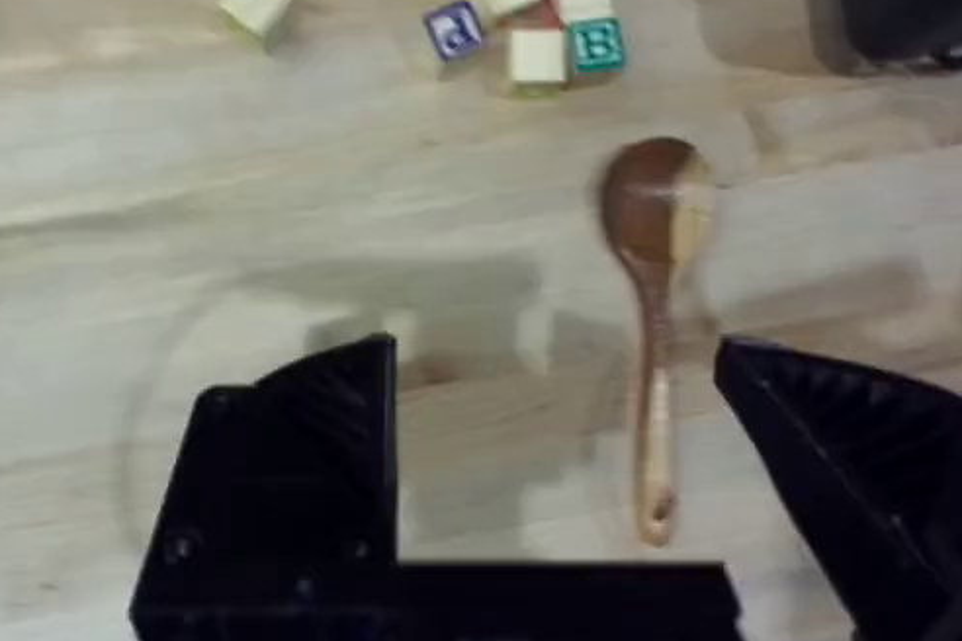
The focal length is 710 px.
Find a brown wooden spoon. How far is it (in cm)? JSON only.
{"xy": [657, 192], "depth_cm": 42.6}
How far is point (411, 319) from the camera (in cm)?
42.7
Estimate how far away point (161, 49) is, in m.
0.433
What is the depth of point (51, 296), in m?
0.419
